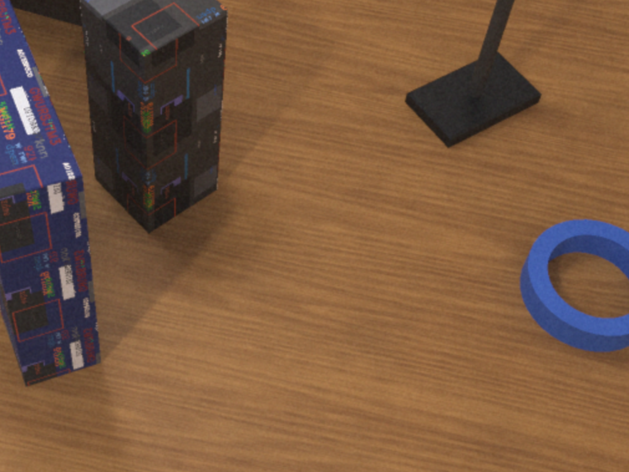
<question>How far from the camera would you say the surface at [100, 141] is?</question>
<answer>From the lens, the surface at [100, 141] is about 84.0 centimeters away.</answer>
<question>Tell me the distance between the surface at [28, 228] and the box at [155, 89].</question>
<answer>The box at [155, 89] lies at a distance from the surface at [28, 228] of about 15.1 centimeters.</answer>
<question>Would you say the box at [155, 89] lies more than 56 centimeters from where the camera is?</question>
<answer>Yep.</answer>
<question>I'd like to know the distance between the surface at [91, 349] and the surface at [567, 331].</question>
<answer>The distance from the surface at [91, 349] to the surface at [567, 331] is 34.9 centimeters.</answer>
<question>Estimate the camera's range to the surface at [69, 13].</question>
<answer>In this image, the depth of the surface at [69, 13] is roughly 97.0 centimeters.</answer>
